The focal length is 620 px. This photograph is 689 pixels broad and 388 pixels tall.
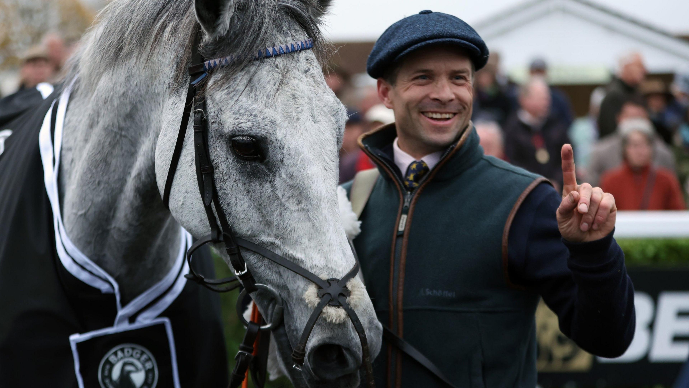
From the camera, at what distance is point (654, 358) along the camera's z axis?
446cm

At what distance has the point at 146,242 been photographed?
2.40 metres

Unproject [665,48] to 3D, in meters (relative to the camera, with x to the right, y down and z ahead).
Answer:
(8.42, -3.81, 16.20)

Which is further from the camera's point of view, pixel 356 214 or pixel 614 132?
pixel 614 132

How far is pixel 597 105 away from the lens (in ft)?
32.4

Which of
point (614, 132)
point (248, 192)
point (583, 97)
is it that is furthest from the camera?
point (583, 97)

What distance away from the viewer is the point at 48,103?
2680 millimetres

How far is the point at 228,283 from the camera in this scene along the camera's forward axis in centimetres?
401

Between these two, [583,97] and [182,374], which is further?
[583,97]

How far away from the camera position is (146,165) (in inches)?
88.9

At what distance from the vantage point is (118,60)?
7.54 ft

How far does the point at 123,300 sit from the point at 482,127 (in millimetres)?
4206

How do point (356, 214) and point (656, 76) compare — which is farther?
point (656, 76)

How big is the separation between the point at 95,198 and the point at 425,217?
1255mm

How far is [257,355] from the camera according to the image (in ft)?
7.54

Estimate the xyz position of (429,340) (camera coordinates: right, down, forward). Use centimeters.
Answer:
(31, 54, 227)

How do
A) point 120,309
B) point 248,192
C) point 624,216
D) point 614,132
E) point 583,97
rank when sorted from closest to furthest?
point 248,192 → point 120,309 → point 624,216 → point 614,132 → point 583,97

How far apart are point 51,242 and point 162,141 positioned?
0.66 metres

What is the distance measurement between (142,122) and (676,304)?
3938 mm

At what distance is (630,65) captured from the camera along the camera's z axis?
352 inches

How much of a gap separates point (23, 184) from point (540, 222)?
6.48 ft

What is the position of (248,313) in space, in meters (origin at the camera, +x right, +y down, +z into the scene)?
(-0.41, 0.50, 2.61)

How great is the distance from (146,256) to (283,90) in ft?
3.06
